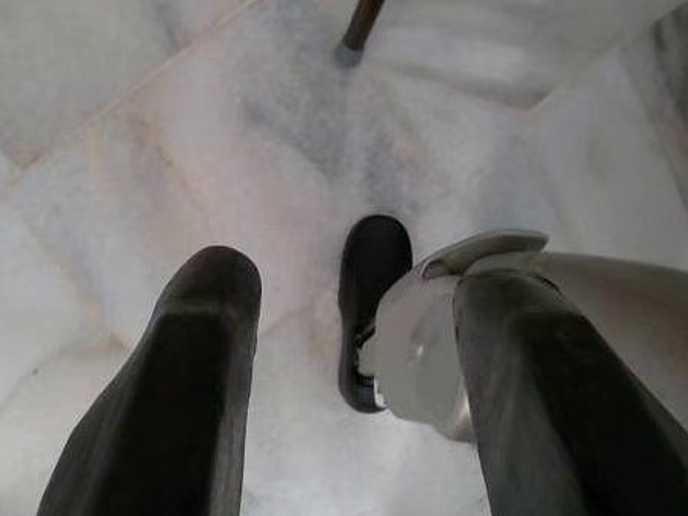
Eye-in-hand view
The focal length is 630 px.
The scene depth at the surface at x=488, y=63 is 0.64 meters.
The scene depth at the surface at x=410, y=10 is 0.63 meters.
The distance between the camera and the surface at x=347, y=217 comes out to 0.64 meters.
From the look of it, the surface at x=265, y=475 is 0.65 meters from the camera.
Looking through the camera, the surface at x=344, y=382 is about 0.64 meters away.
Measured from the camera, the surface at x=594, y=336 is 0.08 meters away.
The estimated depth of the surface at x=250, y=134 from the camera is 0.62 meters.
